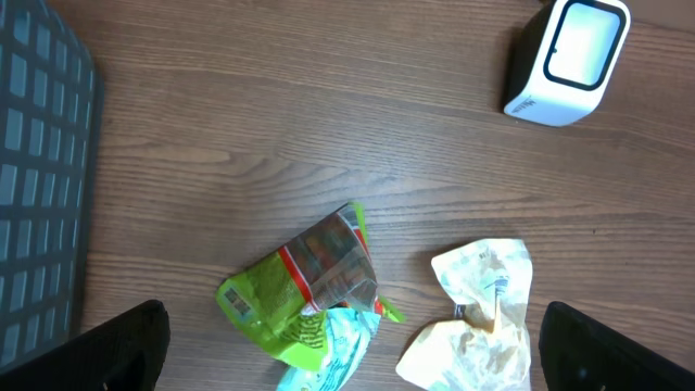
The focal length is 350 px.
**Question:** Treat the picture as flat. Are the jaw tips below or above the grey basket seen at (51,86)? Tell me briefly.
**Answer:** The jaw tips appear below the grey basket seen at (51,86) in the picture.

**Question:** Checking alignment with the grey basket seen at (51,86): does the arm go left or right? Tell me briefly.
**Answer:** Relative to my fingers, the grey basket seen at (51,86) is on my left.

